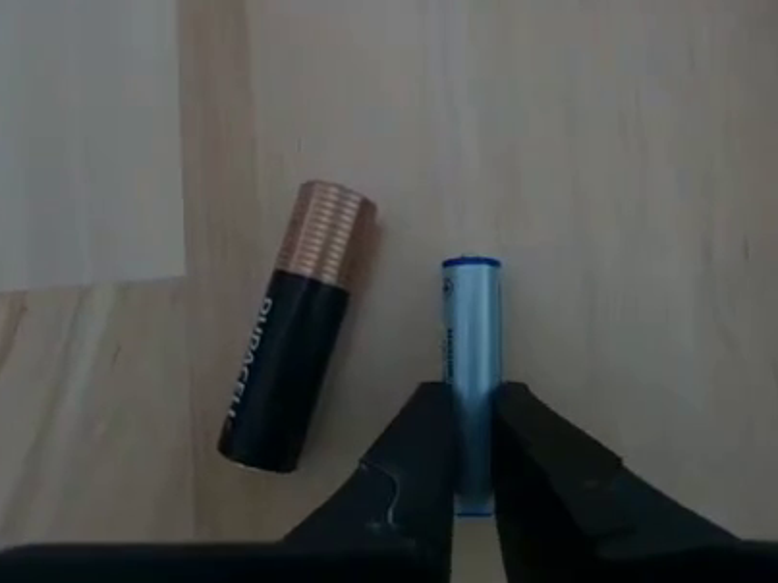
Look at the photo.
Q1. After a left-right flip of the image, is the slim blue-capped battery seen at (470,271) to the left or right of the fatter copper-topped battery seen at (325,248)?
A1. Left

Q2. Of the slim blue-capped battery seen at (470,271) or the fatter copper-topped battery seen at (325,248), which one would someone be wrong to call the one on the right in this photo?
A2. The fatter copper-topped battery

